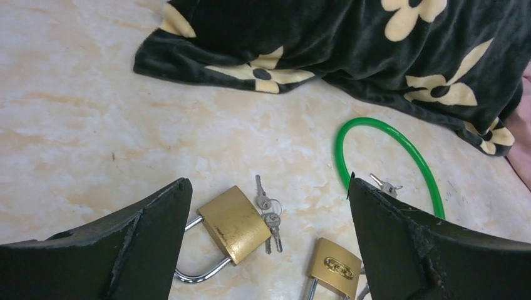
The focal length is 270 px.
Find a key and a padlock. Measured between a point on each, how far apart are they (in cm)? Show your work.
Key: at (272, 218), depth ≈ 30.4 cm
Padlock: at (334, 270), depth ≈ 28.8 cm
Difference in the image plane ≈ 8.5 cm
Depth difference = 30.4 − 28.8 = 1.6 cm
Distance = √(difference in the image plane² + depth difference²) = √(8.5² + 1.6²) = 8.6 cm
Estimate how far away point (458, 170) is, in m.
0.494
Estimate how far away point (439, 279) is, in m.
0.068
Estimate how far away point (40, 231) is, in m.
0.223
